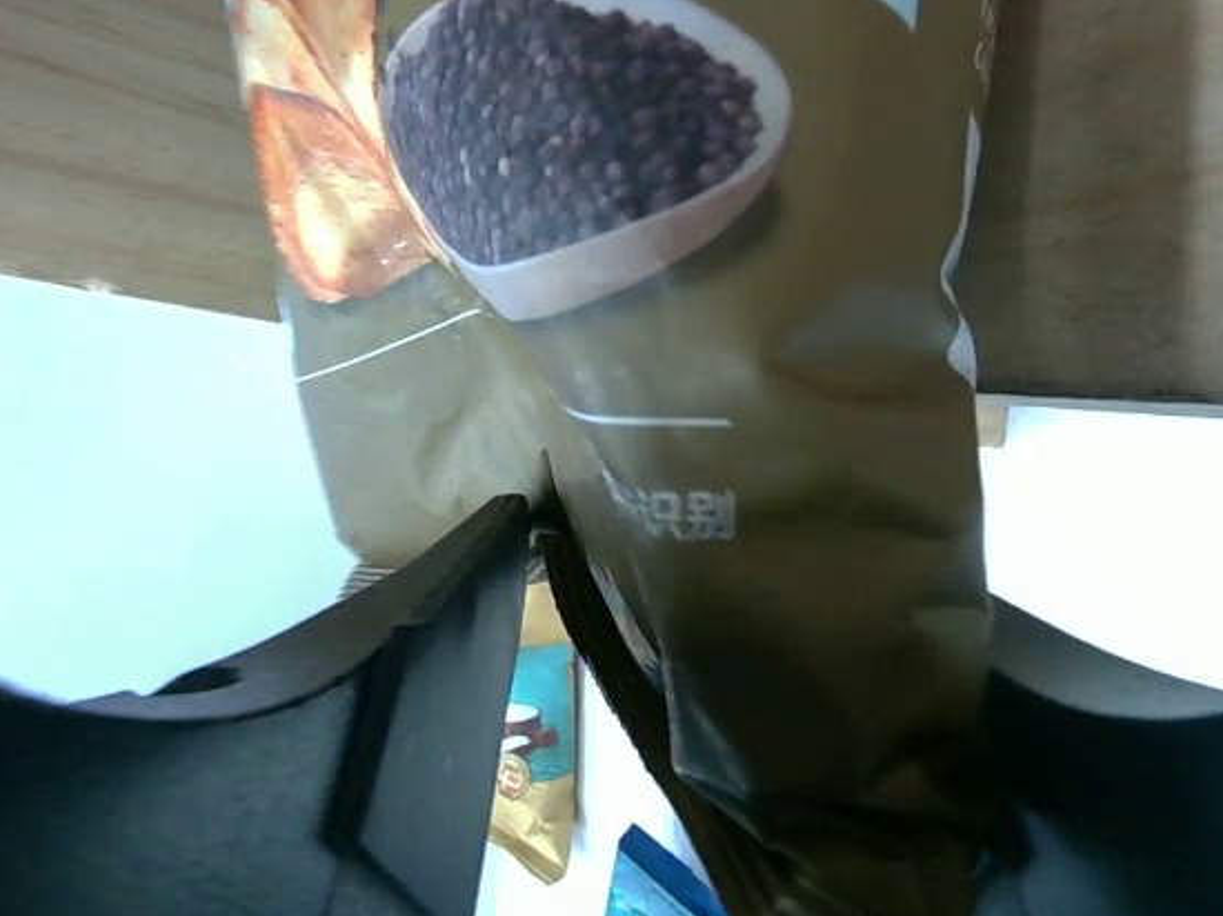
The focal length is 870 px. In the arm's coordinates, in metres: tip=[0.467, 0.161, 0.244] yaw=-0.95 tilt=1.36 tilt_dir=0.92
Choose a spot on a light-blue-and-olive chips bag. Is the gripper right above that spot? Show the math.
Light-blue-and-olive chips bag: at (617, 127)
Where the gripper would land: (672, 512)
Error right in the picture ≈ 0.067 m (as if seen from straight overhead; perspective puts the point's pixel left of the landing spot)
Error up in the picture ≈ 0.015 m
Picture right, in the arm's axes = (cos(yaw), sin(yaw)) = (cos(-0.95), sin(-0.95)) = (0.582, -0.813)
Picture up, in the arm's axes = (-sin(yaw), cos(yaw)) = (0.813, 0.582)
Move = error right · picture right + error up · picture up = 0.067 · (0.582, -0.813) + 0.015 · (0.813, 0.582) = (0.051, -0.046) m
Goal = tip + move = (0.467, 0.161) + (0.051, -0.046) = (0.518, 0.115) m
Length of the move = √(0.051² + (-0.046)²) = 0.069 m
Lined up (within 0.02 m)? 0.069 ≥ 0.02, so no
